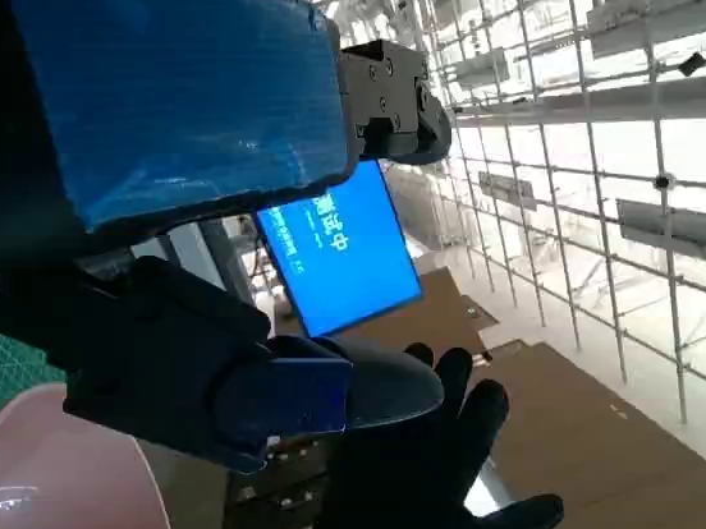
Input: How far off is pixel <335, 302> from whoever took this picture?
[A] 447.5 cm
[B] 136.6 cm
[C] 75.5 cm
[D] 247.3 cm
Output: B
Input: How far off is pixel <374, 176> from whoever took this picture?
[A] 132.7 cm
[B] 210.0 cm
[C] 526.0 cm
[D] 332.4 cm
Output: A
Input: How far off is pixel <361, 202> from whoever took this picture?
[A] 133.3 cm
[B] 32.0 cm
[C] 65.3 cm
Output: A
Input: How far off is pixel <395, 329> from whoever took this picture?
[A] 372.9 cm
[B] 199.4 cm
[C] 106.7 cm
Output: A
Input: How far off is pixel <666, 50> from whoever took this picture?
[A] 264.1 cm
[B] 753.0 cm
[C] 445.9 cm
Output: A
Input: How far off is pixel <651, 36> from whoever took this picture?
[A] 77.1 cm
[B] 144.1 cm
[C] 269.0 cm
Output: C
